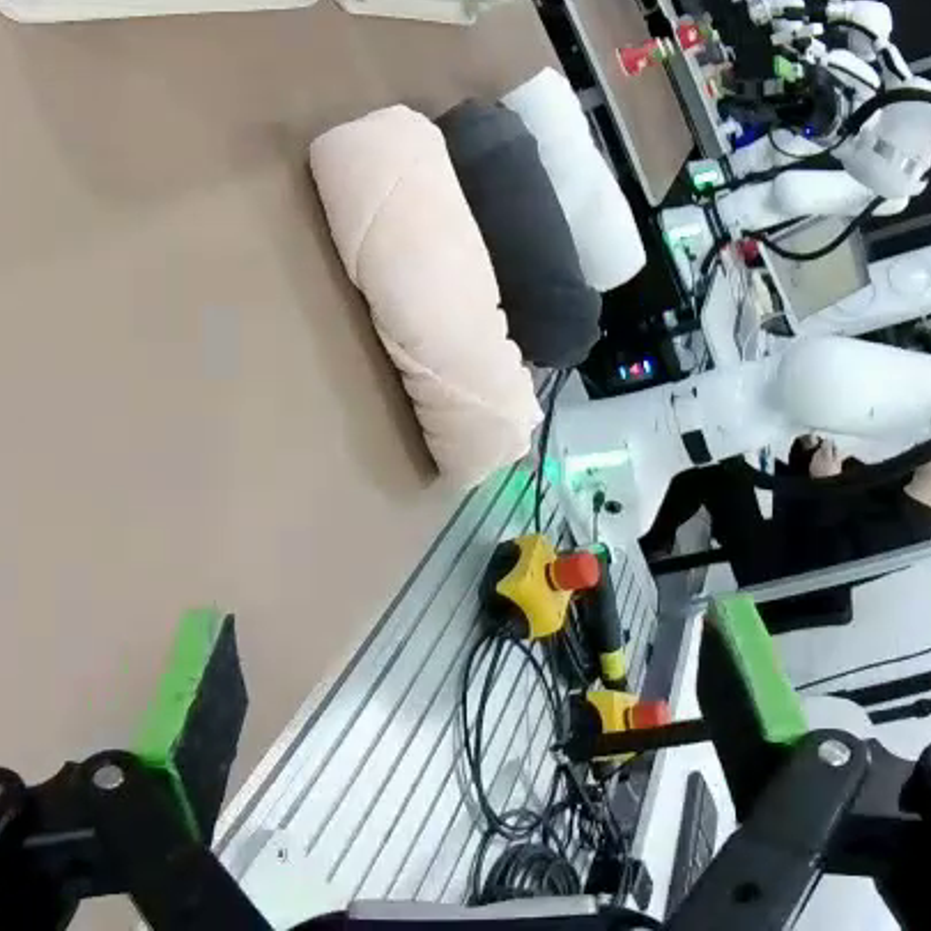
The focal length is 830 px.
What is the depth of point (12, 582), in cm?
24.3
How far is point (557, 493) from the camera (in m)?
0.987
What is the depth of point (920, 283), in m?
3.097
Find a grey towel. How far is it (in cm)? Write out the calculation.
Position in the image: (548, 304)
Opposite edges: (481, 104), (572, 364)
Apparent size = √((572 − 481)² + (364 − 104)²) = 275 px
True size ≈ 20.6 cm
Depth = focal length × true size / apparent size = 830 × 20.6 / 275 = 62.2 cm
